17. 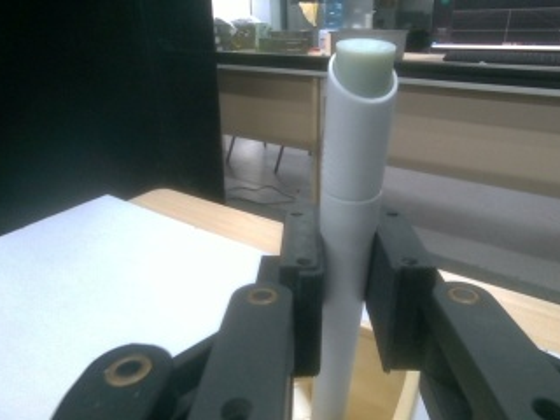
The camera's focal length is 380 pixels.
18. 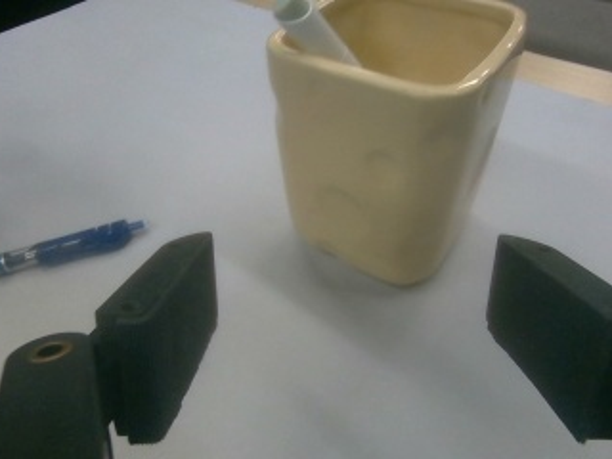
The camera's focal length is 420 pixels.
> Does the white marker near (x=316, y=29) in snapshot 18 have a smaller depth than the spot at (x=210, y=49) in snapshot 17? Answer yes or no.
yes
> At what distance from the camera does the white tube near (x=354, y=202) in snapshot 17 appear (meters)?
0.079 m
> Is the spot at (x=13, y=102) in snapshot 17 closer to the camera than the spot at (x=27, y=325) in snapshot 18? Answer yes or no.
no
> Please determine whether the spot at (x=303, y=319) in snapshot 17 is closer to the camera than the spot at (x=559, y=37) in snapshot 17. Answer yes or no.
yes
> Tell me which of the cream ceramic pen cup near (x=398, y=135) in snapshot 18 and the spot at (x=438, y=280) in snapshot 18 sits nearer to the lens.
the cream ceramic pen cup near (x=398, y=135) in snapshot 18
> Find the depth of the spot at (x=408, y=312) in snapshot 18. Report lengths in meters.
0.202 m
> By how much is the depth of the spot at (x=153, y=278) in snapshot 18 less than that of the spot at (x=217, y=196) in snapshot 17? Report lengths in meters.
1.470 m
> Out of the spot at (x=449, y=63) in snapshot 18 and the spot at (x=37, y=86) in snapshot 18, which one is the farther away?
the spot at (x=37, y=86) in snapshot 18
